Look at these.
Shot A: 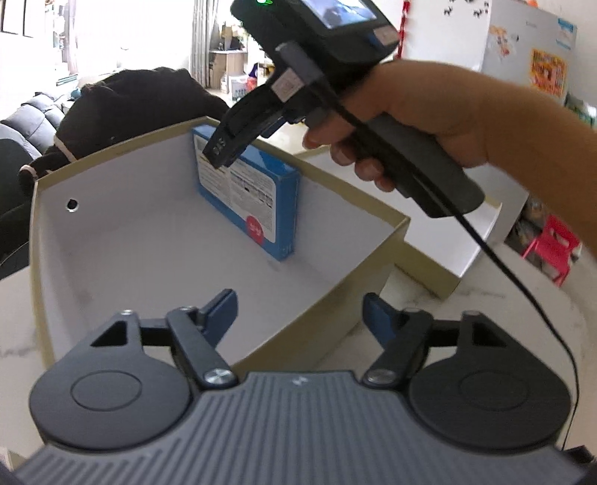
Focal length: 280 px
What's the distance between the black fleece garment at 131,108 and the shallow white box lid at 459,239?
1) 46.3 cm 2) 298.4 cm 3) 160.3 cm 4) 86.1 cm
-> 4)
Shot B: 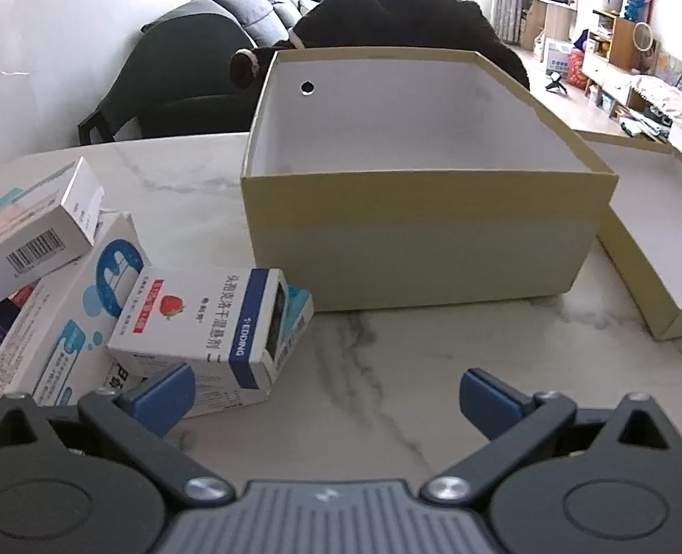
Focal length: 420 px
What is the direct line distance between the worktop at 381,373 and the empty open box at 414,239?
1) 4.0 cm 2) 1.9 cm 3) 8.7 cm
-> 3)
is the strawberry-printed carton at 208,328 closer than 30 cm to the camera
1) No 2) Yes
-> 2)
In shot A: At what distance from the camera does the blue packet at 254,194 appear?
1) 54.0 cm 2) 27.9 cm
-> 2)
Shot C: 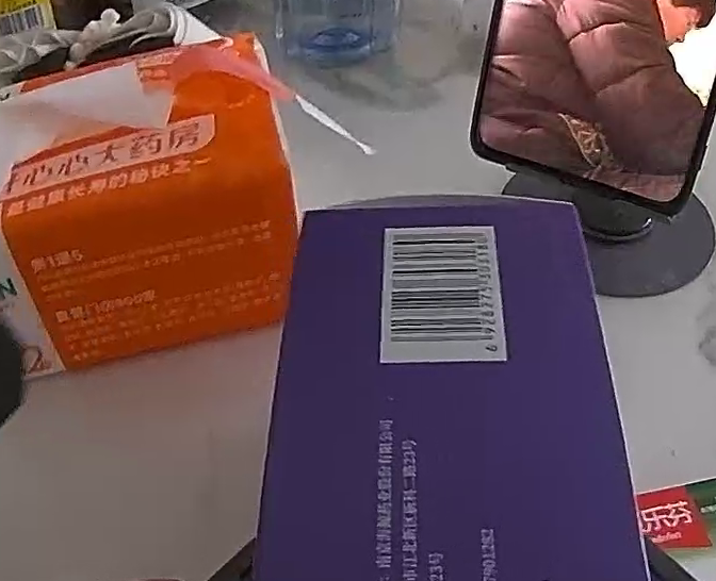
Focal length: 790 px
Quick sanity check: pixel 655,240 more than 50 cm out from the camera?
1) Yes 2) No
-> 2)
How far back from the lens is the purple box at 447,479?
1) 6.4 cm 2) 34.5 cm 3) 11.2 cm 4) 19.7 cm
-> 3)
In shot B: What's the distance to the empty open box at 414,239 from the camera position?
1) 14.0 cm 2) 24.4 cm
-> 2)
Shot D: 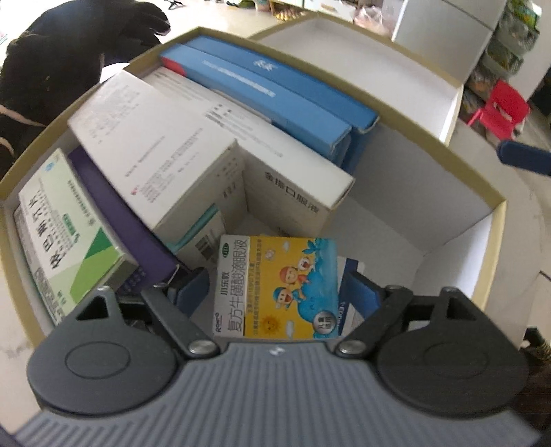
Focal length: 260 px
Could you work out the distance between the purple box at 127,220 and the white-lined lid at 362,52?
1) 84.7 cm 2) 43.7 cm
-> 2)
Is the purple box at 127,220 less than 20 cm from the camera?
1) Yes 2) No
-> 1)
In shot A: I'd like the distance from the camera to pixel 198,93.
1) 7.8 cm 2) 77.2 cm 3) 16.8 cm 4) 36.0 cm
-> 2)
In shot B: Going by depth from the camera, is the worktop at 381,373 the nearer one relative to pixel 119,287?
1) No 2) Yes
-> 1)
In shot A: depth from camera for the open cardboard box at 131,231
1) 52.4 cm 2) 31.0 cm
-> 2)
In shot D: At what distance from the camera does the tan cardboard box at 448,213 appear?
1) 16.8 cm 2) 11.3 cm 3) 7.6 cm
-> 1)
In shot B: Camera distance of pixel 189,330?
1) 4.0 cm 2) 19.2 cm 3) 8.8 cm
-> 2)
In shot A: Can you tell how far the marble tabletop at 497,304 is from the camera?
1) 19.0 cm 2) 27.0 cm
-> 2)
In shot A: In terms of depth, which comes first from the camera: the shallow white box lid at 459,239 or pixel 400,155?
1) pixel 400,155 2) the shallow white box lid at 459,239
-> 1)
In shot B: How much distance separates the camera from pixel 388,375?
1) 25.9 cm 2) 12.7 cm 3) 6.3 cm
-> 1)
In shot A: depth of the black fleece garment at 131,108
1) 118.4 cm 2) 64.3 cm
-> 2)
